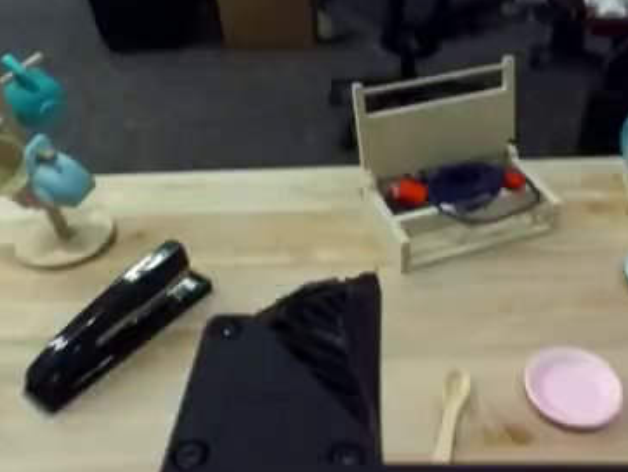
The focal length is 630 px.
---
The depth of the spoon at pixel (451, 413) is fifty-one centimetres.
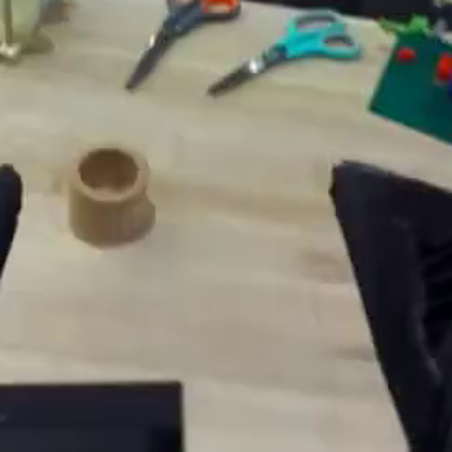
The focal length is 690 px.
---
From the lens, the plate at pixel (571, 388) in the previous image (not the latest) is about fifty-three centimetres away.
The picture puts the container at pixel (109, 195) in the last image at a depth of forty-nine centimetres.
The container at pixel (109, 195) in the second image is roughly six centimetres across.
